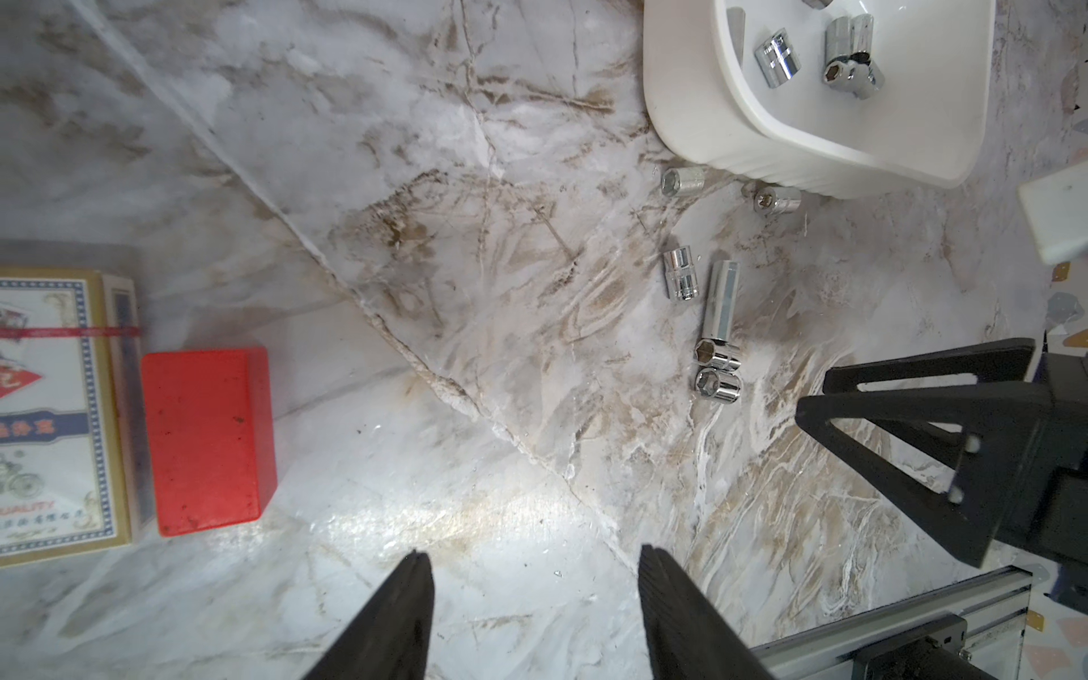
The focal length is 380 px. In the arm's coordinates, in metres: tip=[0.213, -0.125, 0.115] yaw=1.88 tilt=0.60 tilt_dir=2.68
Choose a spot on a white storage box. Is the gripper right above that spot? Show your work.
White storage box: pixel (693, 89)
Going straight down, the gripper lands at: (448, 453)
Offset right in the image ≈ 0.106 m
Offset up in the image ≈ 0.162 m
Image right, in the arm's axes = (cos(yaw), sin(yaw)) = (cos(1.88), sin(1.88)) = (-0.304, 0.953)
Image up, in the arm's axes = (-sin(yaw), cos(yaw)) = (-0.953, -0.304)
Move = offset right · image right + offset up · image up = 0.106 · (-0.304, 0.953) + 0.162 · (-0.953, -0.304) = (-0.187, 0.052) m
Goal = tip + move = (0.213, -0.125) + (-0.187, 0.052) = (0.026, -0.073) m
Distance to move = √((-0.187)² + 0.052²) = 0.194 m
Lined up (within 0.02 m)? 0.194 ≥ 0.02, so no
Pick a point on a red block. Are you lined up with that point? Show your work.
Red block: pixel (206, 442)
Going straight down, the gripper lands at: (448, 453)
Offset right in the image ≈ -0.086 m
Offset up in the image ≈ 0.022 m
Image right, in the arm's axes = (cos(yaw), sin(yaw)) = (cos(1.88), sin(1.88)) = (-0.304, 0.953)
Image up, in the arm's axes = (-sin(yaw), cos(yaw)) = (-0.953, -0.304)
Move = offset right · image right + offset up · image up = -0.086 · (-0.304, 0.953) + 0.022 · (-0.953, -0.304) = (0.005, -0.089) m
Goal = tip + move = (0.213, -0.125) + (0.005, -0.089) = (0.218, -0.214) m
Distance to move = √(0.005² + (-0.089)²) = 0.089 m
Lined up (within 0.02 m)? 0.089 ≥ 0.02, so no
